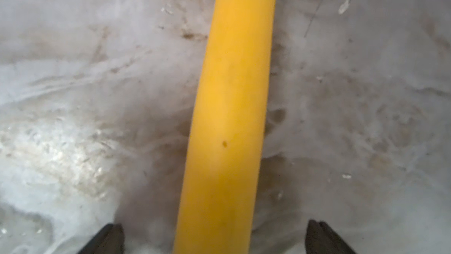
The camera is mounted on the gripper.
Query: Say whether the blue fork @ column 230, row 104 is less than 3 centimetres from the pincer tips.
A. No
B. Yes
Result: A
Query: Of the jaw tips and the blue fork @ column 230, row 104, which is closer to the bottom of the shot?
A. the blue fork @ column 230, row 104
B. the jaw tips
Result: B
